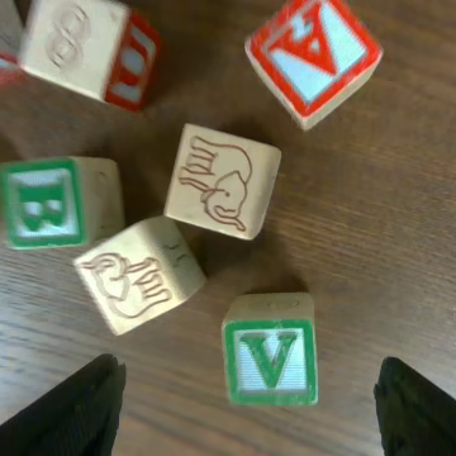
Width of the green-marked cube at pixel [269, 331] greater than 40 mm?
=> Nope
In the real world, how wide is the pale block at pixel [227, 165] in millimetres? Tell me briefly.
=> About 32 mm across.
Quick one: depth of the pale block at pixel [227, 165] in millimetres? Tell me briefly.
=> About 129 mm from the camera.
